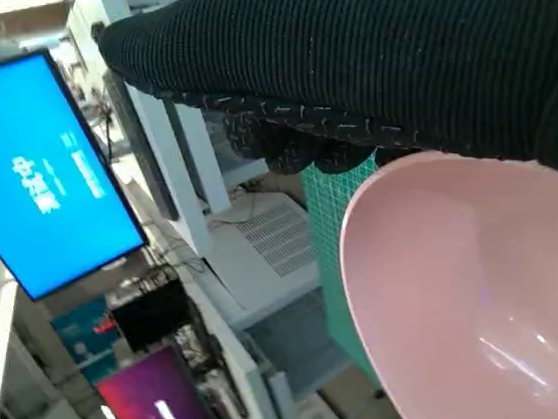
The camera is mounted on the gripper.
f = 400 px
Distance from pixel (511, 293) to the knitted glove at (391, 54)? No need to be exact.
The distance is about 153 millimetres.
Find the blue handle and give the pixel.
I don't see any blue handle in this image.
